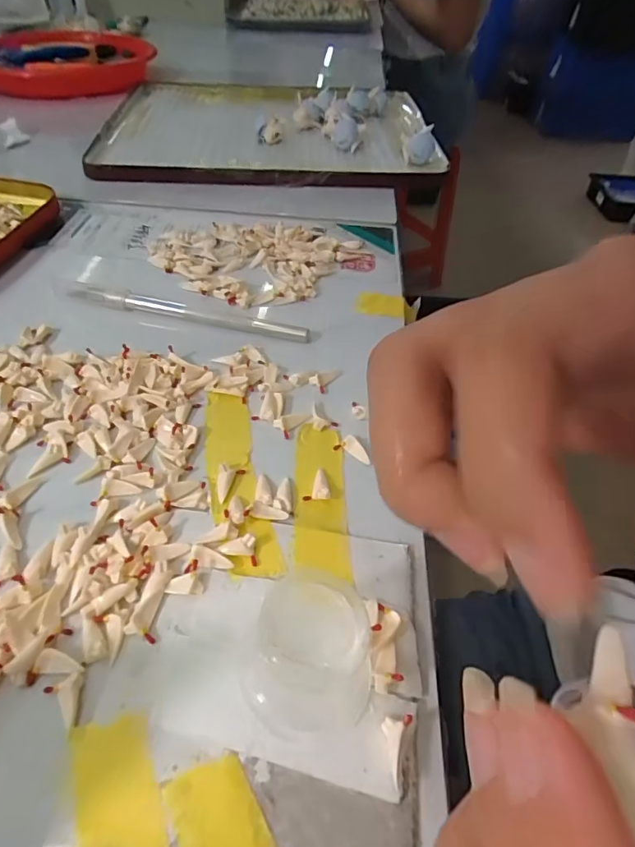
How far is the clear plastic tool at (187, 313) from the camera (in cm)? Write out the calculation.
Edge pixels: (66, 289), (311, 337)
True size across the view ≈ 13.9 cm
Size in pixels = sqrt((311 - 66)^2 + (337 - 289)^2) = 250 px
Focal length ≈ 490 px
Depth = focal length * true size / size in pixels = 490 * 13.9 / 250 = 27.2 cm
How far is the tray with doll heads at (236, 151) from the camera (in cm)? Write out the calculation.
Edge pixels: (83, 153), (449, 165)
True size across the view ≈ 35.6 cm
Size in pixels = sqrt((449 - 83)^2 + (165 - 153)^2) = 366 px
Depth = focal length * true size / size in pixels = 490 * 35.6 / 366 = 47.7 cm
